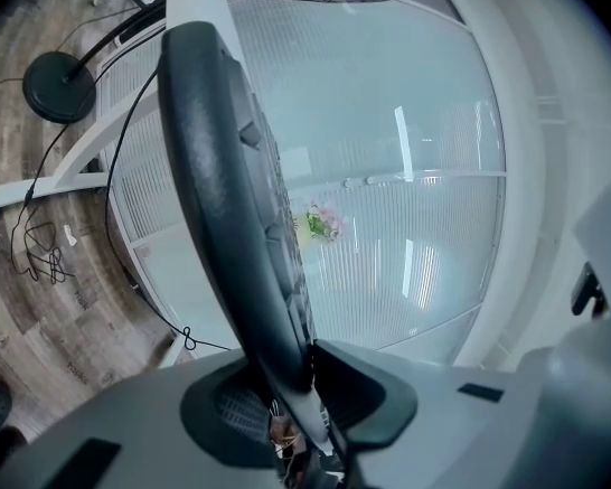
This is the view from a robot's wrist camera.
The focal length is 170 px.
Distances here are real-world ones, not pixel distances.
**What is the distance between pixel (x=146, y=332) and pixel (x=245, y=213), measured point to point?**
~99.2cm

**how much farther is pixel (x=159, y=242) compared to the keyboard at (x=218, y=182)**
About 56.4cm further away.

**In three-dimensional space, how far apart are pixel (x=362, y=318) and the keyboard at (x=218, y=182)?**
That's roughly 103.6cm.

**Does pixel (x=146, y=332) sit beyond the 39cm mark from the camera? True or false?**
True.

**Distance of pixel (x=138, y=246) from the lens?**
It's about 59.3cm away.

